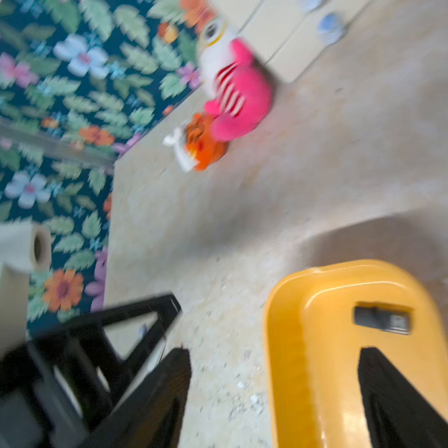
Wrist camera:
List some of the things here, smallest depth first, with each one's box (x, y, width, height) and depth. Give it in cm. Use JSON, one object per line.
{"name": "white drawer unit", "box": [210, 0, 161, 83], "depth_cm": 33.3}
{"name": "pink plush toy", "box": [199, 18, 73, 124], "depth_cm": 35.9}
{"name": "orange plush toy", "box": [163, 114, 64, 58], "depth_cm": 42.0}

